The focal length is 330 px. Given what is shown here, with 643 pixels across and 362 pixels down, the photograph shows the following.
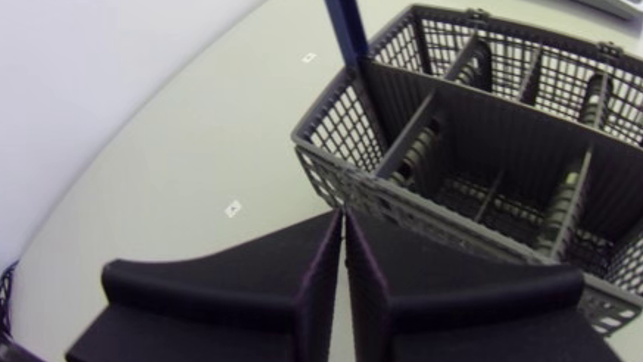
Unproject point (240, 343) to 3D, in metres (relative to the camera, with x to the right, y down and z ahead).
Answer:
(-0.011, 0.021, 0.039)

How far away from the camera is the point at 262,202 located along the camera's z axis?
34.2 centimetres

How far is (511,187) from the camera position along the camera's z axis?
0.213 m

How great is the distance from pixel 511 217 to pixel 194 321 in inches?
9.27

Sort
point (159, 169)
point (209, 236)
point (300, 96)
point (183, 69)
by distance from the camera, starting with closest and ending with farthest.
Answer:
point (209, 236), point (300, 96), point (159, 169), point (183, 69)

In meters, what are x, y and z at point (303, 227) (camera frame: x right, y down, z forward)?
(-0.005, 0.012, 0.086)

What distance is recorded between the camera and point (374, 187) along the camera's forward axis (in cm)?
17.9

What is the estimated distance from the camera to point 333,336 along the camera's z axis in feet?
0.805

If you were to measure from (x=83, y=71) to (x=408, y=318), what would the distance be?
0.655m

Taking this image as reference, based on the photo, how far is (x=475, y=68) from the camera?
0.214 metres

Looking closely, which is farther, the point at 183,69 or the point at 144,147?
the point at 183,69

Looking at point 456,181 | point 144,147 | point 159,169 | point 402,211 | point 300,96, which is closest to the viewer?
point 402,211

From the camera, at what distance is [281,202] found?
333 millimetres

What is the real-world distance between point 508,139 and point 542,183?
1.67 inches

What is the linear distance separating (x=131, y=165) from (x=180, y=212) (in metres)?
0.180

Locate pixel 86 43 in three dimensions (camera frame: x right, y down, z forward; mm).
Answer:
(-428, -222, 450)

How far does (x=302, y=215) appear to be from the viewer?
31.5 cm

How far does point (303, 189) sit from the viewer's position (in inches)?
12.99

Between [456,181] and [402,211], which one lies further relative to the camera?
[456,181]

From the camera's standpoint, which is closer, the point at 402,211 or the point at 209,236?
the point at 402,211

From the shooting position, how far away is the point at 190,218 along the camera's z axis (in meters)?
0.370

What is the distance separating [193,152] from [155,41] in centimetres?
27.9

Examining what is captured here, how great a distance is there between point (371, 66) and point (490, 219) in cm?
14.1
